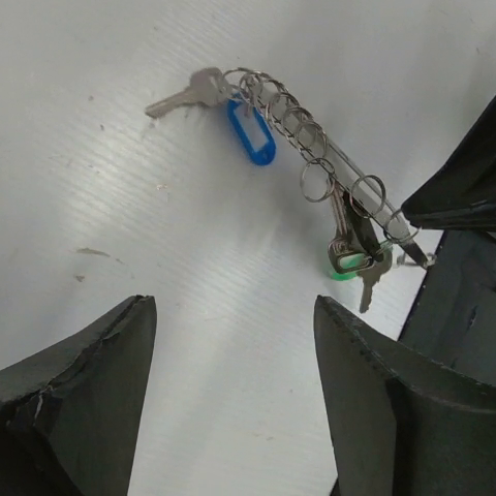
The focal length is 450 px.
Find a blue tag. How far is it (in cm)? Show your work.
Pixel: (259, 154)
Edges: (237, 101), (269, 162)
Size in the image = √((269 - 237)² + (162 - 101)²) = 69 px
Actual size ≈ 4.3 cm
Depth = focal length × actual size / size in the image = 450 × 4.3 / 69 = 28.0 cm
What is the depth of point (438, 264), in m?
0.359
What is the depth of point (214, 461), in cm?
29.5
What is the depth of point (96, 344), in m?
0.098
